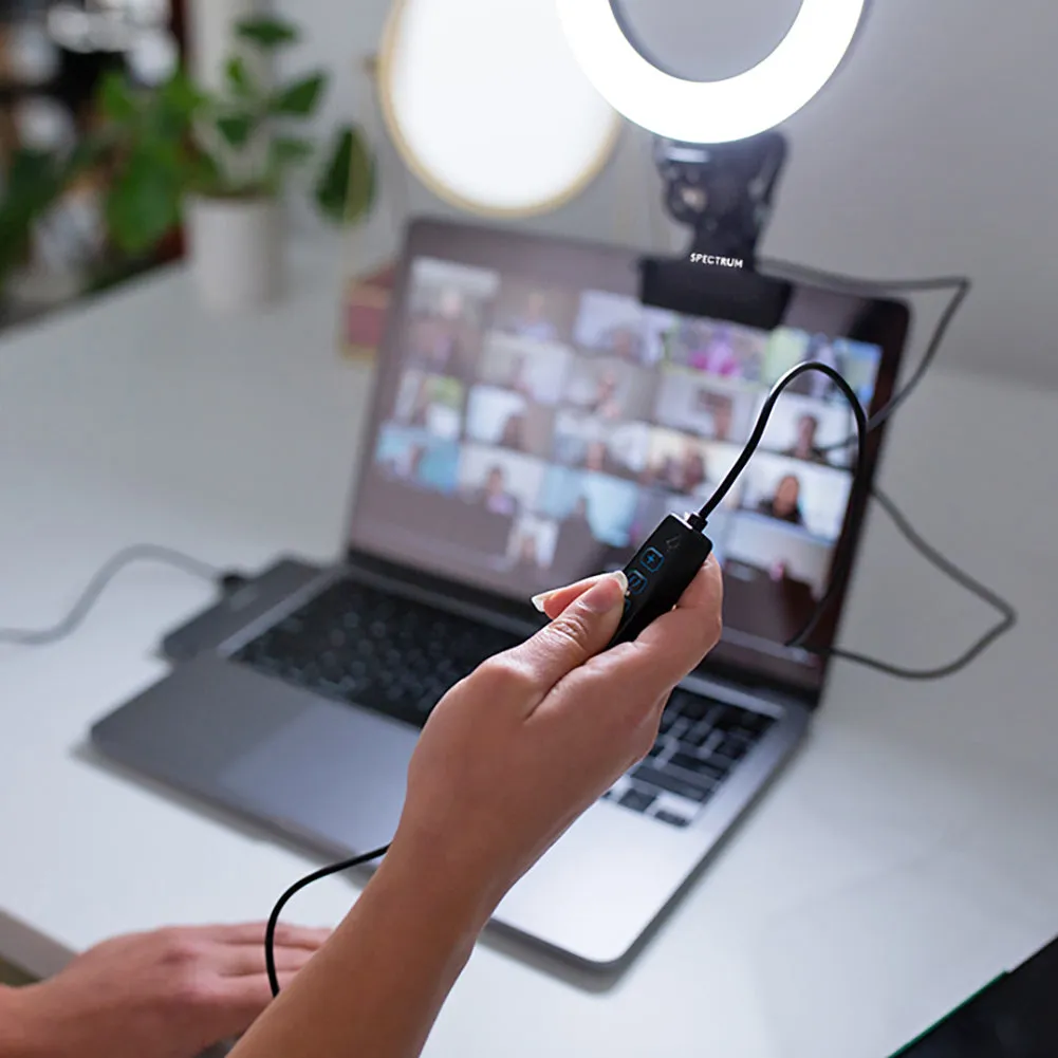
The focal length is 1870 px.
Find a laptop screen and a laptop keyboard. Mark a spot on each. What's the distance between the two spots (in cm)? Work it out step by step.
Laptop screen: at (608, 431), depth ≈ 100.5 cm
Laptop keyboard: at (445, 652), depth ≈ 98.0 cm
Offset across the image ≈ 14.5 cm
Depth offset = 100.5 − 98.0 = 2.5 cm
Distance = √(offset across the image² + depth offset²) = √(14.5² + 2.5²) = 14.7 cm
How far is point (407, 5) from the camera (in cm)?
116.1
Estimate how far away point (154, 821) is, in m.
0.893
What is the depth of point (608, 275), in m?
1.009
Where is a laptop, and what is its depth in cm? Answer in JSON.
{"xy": [517, 518], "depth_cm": 102.0}
